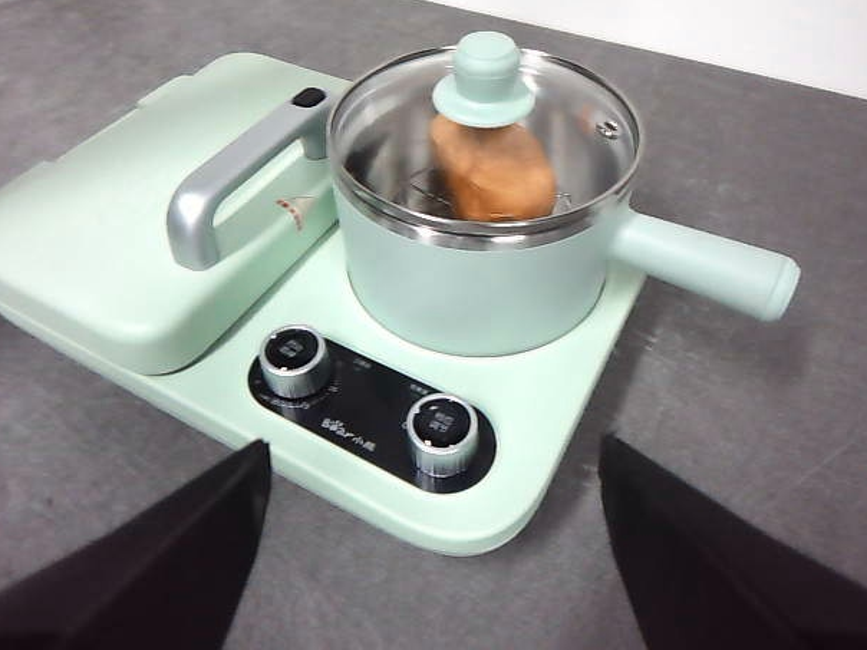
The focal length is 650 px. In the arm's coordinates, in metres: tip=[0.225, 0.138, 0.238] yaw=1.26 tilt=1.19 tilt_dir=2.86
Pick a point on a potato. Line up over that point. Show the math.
Potato: pixel (490, 171)
Spot straight below the gripper: below the image
Error right in the image ≈ 0.022 m
Error up in the image ≈ 0.209 m
Image right, in the arm's axes = (cos(yaw), sin(yaw)) = (cos(1.26), sin(1.26)) = (0.306, 0.952)
Image up, in the arm's axes = (-sin(yaw), cos(yaw)) = (-0.952, 0.306)
Move = error right · image right + error up · image up = 0.022 · (0.306, 0.952) + 0.209 · (-0.952, 0.306) = (-0.192, 0.085) m
Target = tip + move = (0.225, 0.138) + (-0.192, 0.085) = (0.033, 0.223) m
Distance to move = √((-0.192)² + 0.085²) = 0.210 m
Lined up before the move (within 0.02 m)? 0.210 ≥ 0.02, so no
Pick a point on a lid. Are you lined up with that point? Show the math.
Lid: pixel (596, 126)
Spot straight below the gripper: below the image
Error right in the image ≈ 0.079 m
Error up in the image ≈ 0.235 m
Image right, in the arm's axes = (cos(yaw), sin(yaw)) = (cos(1.26), sin(1.26)) = (0.306, 0.952)
Image up, in the arm's axes = (-sin(yaw), cos(yaw)) = (-0.952, 0.306)
Move = error right · image right + error up · image up = 0.079 · (0.306, 0.952) + 0.235 · (-0.952, 0.306) = (-0.200, 0.147) m
Target = tip + move = (0.225, 0.138) + (-0.200, 0.147) = (0.025, 0.285) m
Distance to move = √((-0.200)² + 0.147²) = 0.248 m
Lined up (within 0.02 m)? 0.248 ≥ 0.02, so no
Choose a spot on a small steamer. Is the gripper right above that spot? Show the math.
Small steamer: pixel (487, 290)
Spot straight below the gripper: below the image
Error right in the image ≈ 0.018 m
Error up in the image ≈ 0.158 m
Image right, in the arm's axes = (cos(yaw), sin(yaw)) = (cos(1.26), sin(1.26)) = (0.306, 0.952)
Image up, in the arm's axes = (-sin(yaw), cos(yaw)) = (-0.952, 0.306)
Move = error right · image right + error up · image up = 0.018 · (0.306, 0.952) + 0.158 · (-0.952, 0.306) = (-0.145, 0.065) m
Target = tip + move = (0.225, 0.138) + (-0.145, 0.065) = (0.080, 0.203) m
Distance to move = √((-0.145)² + 0.065²) = 0.159 m
Lined up (within 0.02 m)? 0.159 ≥ 0.02, so no
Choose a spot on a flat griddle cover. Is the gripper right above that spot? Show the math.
Flat griddle cover: pixel (98, 250)
Spot straight below the gripper: below the image
Error right in the image ≈ -0.190 m
Error up in the image ≈ 0.206 m
Image right, in the arm's axes = (cos(yaw), sin(yaw)) = (cos(1.26), sin(1.26)) = (0.306, 0.952)
Image up, in the arm's axes = (-sin(yaw), cos(yaw)) = (-0.952, 0.306)
Move = error right · image right + error up · image up = -0.190 · (0.306, 0.952) + 0.206 · (-0.952, 0.306) = (-0.254, -0.118) m
Target = tip + move = (0.225, 0.138) + (-0.254, -0.118) = (-0.029, 0.020) m
Distance to move = √((-0.254)² + (-0.118)²) = 0.280 m
Lined up (within 0.02 m)? 0.280 ≥ 0.02, so no
